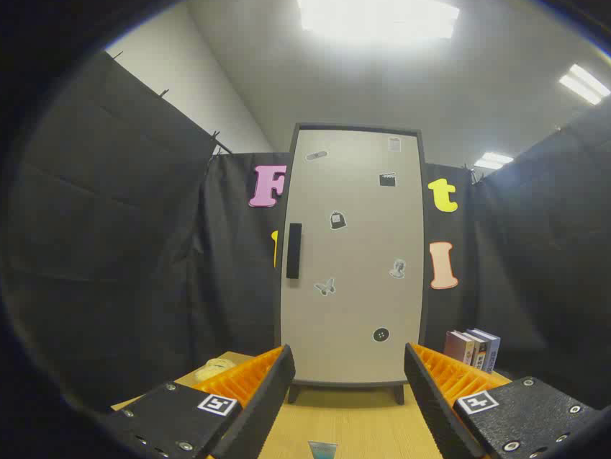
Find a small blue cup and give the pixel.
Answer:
(324, 455)

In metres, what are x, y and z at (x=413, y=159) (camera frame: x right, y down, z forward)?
(0.287, -0.229, 0.578)

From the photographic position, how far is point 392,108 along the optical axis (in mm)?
2215

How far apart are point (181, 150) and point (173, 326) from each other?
1.275 metres

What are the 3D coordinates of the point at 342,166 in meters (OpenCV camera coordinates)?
(0.092, -0.195, 0.605)

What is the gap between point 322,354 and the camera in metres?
0.507

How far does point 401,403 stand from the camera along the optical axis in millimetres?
440

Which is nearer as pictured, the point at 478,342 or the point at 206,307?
the point at 478,342

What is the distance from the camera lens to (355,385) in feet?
1.548

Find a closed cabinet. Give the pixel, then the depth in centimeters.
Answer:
[352,256], 55.0 centimeters

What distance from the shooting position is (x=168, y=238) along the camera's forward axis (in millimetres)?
1273

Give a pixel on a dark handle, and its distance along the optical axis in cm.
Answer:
(293, 251), 55.7 cm

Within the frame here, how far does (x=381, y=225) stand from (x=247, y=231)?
101.4 cm

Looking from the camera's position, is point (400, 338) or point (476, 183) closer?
point (400, 338)

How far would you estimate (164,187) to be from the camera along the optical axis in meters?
1.265

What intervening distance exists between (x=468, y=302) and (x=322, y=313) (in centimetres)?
98.3

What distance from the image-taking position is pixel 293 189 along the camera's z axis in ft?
2.000

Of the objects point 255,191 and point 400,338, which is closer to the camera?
point 400,338

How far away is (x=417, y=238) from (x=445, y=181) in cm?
106.7

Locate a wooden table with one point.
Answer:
(361, 429)

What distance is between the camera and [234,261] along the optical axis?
1.380 meters
